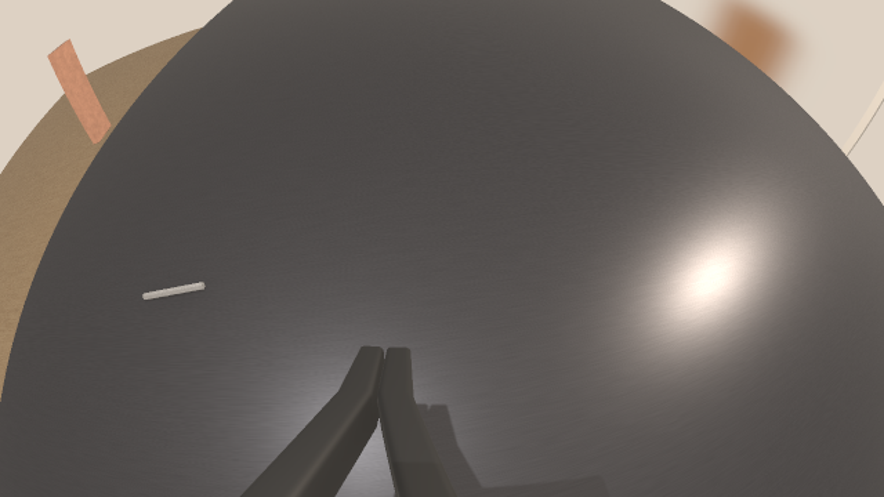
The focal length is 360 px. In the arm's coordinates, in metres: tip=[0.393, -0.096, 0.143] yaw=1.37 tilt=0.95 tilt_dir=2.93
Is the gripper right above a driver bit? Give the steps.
Driver bit: at (174, 290)
Going straight down, the gripper lands at: (400, 403)
Error right in the image ~ -0.128 m
Error up in the image ~ 0.043 m
Image right, in the arm's axes = (cos(yaw), sin(yaw)) = (cos(1.37), sin(1.37)) = (0.199, 0.980)
Image up, in the arm's axes = (-sin(yaw), cos(yaw)) = (-0.980, 0.199)
Move = error right * image right + error up * image up = -0.128 * (0.199, 0.980) + 0.043 * (-0.980, 0.199) = (-0.068, -0.117) m
Target = tip + move = (0.393, -0.096) + (-0.068, -0.117) = (0.325, -0.213) m
Length of the move = sqrt((-0.068)**2 + (-0.117)**2) = 0.135 m
Lined up (within 0.02 m)? 0.135 >= 0.02, so no
